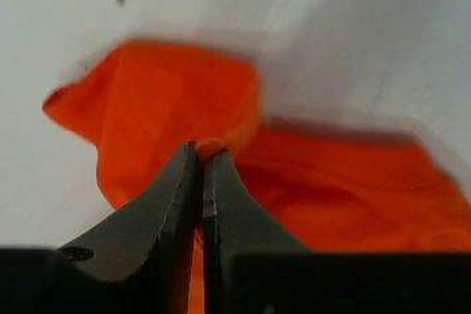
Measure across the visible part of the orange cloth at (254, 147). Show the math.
Real span ≈ 22.2 cm
Endpoints: (45, 104), (457, 190)
Span in the image = √((457 - 45)² + (190 - 104)²) = 421 px
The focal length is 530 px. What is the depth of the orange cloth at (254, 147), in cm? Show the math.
Distance = focal length × real span / span in the image = 530 × 22.2 / 421 = 27.9 cm
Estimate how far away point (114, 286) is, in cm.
4.0
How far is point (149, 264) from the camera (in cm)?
7.2
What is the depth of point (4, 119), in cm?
37.4
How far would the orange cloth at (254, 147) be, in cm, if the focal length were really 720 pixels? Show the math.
Distance = focal length × real span / span in the image = 720 × 22.2 / 421 = 38.0 cm
